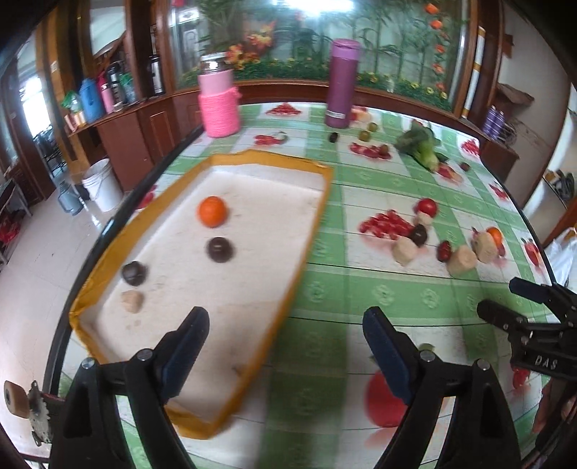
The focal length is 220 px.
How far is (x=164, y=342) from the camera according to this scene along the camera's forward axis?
0.075 meters

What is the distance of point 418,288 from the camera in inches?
7.95

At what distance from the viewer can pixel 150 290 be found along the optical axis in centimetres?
19.6

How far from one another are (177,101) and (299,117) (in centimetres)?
104.6

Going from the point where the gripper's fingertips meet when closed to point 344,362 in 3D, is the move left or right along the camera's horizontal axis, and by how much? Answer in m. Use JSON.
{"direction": "right", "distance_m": 0.049}

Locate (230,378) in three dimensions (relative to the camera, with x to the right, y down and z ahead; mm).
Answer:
(-43, 102, 149)

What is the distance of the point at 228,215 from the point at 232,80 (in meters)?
0.297

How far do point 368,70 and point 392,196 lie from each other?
1.149 metres

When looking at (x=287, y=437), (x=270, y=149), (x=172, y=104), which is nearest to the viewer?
(x=287, y=437)

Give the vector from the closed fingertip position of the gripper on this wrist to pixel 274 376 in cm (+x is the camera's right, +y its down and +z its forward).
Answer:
(-0.8, 6.6, 2.3)

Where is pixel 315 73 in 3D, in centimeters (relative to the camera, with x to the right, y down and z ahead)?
(16.9, -97.3, 94.3)

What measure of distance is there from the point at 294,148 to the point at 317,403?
0.379 metres

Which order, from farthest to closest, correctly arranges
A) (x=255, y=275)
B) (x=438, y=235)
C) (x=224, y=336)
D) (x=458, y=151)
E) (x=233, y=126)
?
1. (x=458, y=151)
2. (x=233, y=126)
3. (x=438, y=235)
4. (x=255, y=275)
5. (x=224, y=336)

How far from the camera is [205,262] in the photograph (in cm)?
22.0

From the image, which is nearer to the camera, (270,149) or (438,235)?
(438,235)

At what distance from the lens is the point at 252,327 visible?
17.8 centimetres

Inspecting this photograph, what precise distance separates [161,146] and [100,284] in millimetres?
1393

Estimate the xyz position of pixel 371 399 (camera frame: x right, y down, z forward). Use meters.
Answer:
(0.069, 0.121, 0.138)

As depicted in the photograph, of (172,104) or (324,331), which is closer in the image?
(324,331)

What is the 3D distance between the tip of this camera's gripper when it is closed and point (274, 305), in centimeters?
6.3

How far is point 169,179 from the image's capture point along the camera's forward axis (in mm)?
319

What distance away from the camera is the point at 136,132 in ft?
3.345

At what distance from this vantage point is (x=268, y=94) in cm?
101.2

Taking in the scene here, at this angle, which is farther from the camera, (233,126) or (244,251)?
(233,126)

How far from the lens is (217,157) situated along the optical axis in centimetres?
30.0

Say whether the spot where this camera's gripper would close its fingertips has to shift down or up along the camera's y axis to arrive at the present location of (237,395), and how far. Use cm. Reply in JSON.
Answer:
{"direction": "down", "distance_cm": 5.2}

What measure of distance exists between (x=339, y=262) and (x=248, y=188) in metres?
0.162
